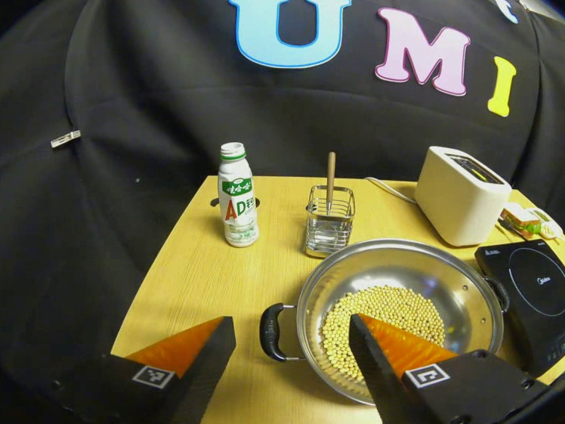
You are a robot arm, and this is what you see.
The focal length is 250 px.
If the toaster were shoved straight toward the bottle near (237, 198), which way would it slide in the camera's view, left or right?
left
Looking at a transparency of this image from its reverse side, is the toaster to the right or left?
left
